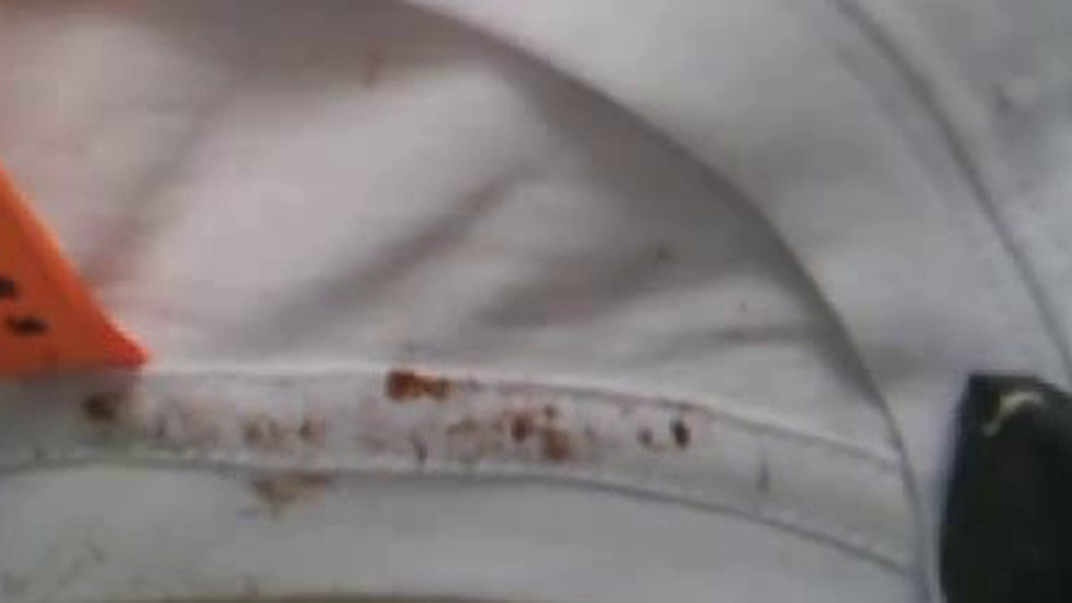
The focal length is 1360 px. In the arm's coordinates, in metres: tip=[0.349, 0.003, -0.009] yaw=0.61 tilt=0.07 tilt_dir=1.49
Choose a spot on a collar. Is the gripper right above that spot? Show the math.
Collar: at (442, 462)
Going straight down, the gripper lands at: (425, 450)
Gap right in the image ≈ 0.001 m
Gap up in the image ≈ -0.002 m
Image right, in the arm's axes = (cos(yaw), sin(yaw)) = (cos(0.61), sin(0.61)) = (0.820, 0.573)
Image up, in the arm's axes = (-sin(yaw), cos(yaw)) = (-0.573, 0.820)
Move = gap right · image right + gap up · image up = 0.001 · (0.820, 0.573) + (-0.002) · (-0.573, 0.820) = (0.002, -0.001) m
Goal = tip + move = (0.349, 0.003) + (0.002, -0.001) = (0.351, 0.002) m
Length of the move = √(0.002² + (-0.001)²) = 0.002 m
Lined up (within 0.02 m)? 0.002 < 0.02, so yes
